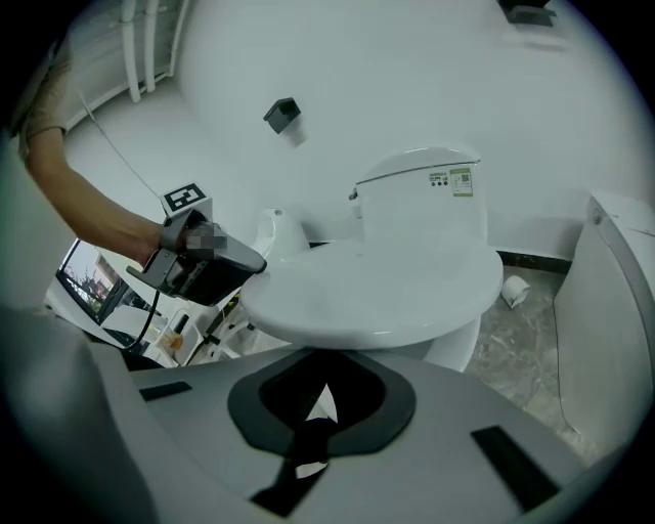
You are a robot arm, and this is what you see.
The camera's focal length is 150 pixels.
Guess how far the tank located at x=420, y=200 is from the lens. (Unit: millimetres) ~379 millimeters.
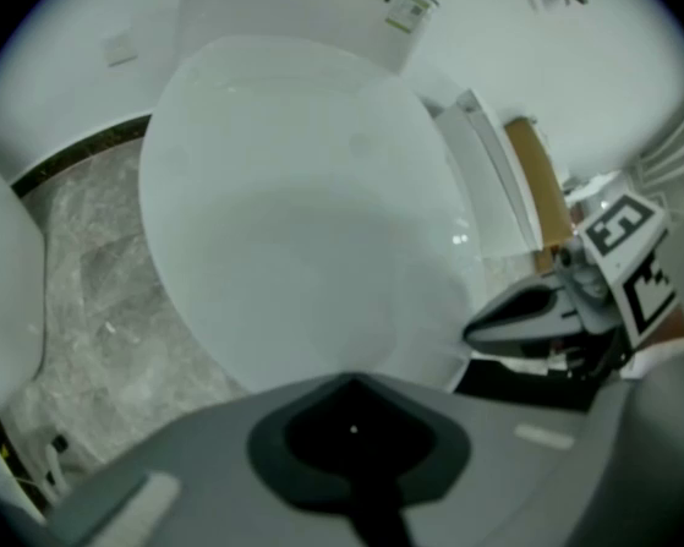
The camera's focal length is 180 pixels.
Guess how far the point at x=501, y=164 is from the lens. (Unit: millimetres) ~446 millimeters.
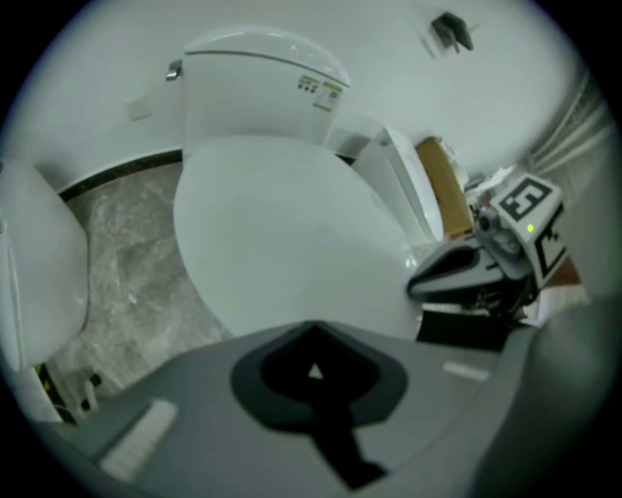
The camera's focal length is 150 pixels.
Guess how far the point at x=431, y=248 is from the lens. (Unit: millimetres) ~1730 millimeters.
